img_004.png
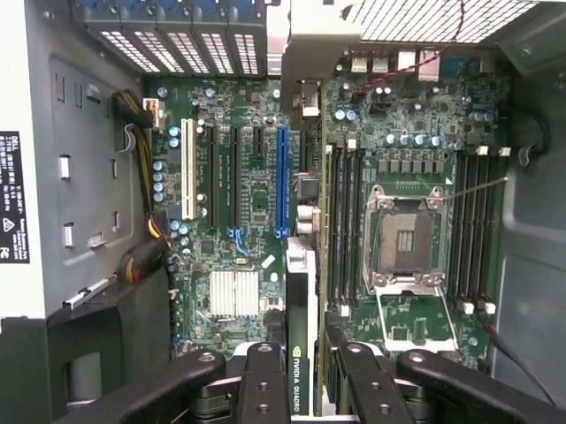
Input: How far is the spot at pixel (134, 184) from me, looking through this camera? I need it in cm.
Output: 29.2 cm
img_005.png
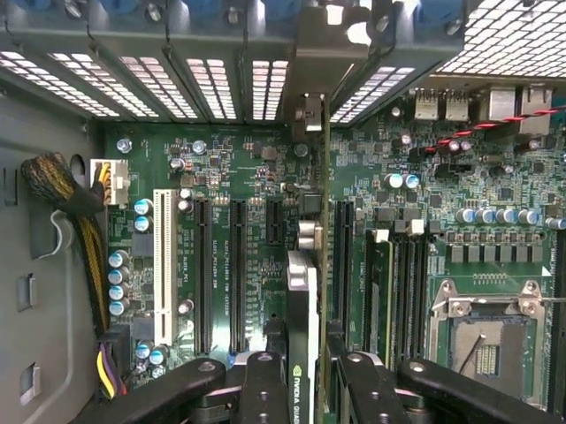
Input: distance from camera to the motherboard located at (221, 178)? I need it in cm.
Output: 20.2 cm
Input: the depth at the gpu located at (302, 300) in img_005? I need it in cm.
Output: 12.5 cm
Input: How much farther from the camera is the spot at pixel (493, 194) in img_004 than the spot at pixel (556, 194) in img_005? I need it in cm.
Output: 10.1 cm
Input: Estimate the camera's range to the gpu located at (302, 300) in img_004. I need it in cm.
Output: 12.9 cm
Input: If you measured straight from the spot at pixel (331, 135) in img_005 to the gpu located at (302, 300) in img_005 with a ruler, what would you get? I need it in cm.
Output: 11.5 cm
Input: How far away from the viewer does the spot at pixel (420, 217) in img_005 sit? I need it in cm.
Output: 21.1 cm
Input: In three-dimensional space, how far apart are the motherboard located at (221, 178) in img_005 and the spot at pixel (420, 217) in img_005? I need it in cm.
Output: 12.2 cm
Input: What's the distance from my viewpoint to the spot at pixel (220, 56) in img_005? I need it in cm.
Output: 10.4 cm
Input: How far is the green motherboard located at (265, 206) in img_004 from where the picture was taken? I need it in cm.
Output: 31.8 cm
